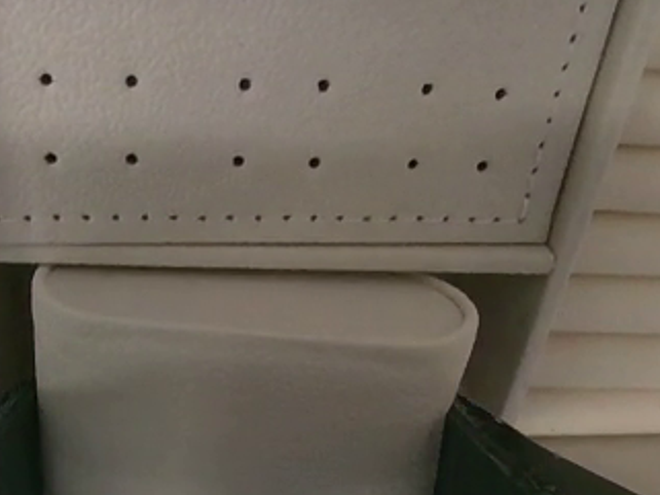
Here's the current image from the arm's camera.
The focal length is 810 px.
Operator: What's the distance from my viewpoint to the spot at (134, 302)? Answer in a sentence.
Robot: That's 11.9 cm.
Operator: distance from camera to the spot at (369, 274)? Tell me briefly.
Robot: Maybe 13.8 cm.
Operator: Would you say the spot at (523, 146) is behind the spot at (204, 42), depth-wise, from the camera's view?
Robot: yes
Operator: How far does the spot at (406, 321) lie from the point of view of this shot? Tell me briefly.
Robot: Maybe 12.5 cm.
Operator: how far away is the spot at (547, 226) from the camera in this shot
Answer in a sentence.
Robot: Its depth is about 14.3 cm.
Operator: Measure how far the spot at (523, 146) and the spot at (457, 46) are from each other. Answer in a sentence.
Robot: It's about 2.1 cm.
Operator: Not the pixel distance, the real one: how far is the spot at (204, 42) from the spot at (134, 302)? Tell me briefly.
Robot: About 3.9 cm apart.
